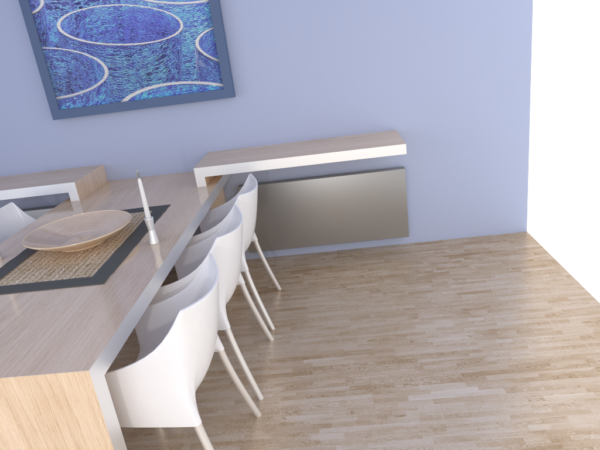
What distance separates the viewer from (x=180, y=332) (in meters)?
1.61

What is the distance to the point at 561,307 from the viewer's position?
2764mm

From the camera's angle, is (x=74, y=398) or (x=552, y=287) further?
(x=552, y=287)

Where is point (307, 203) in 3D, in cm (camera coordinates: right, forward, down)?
(6, 364, -15)

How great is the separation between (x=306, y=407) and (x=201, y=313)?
868mm

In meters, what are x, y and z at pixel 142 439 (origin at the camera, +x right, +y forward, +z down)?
(-0.67, 2.22, 0.92)

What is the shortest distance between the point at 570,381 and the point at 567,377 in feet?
0.09

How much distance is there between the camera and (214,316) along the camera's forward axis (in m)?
1.78

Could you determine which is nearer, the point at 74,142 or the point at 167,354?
the point at 167,354

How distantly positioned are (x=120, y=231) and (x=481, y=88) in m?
2.42

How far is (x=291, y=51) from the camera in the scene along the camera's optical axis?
3.37 meters

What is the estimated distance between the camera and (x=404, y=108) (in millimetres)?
3467

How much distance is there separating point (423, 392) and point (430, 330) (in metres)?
0.50

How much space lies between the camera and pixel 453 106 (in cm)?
345

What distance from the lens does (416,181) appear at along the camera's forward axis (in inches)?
143

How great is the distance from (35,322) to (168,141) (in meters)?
2.04

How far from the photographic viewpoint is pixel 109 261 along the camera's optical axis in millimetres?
2237

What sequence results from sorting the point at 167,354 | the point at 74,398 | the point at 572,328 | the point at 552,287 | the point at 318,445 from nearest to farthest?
1. the point at 74,398
2. the point at 167,354
3. the point at 318,445
4. the point at 572,328
5. the point at 552,287

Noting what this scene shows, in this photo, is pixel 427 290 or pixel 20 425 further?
pixel 427 290

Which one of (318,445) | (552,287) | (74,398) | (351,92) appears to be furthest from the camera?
(351,92)

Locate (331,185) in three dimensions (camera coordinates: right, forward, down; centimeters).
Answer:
(22, 359, -27)

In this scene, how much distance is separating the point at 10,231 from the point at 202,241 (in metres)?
1.37

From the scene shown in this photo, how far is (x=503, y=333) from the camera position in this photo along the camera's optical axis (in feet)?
8.57
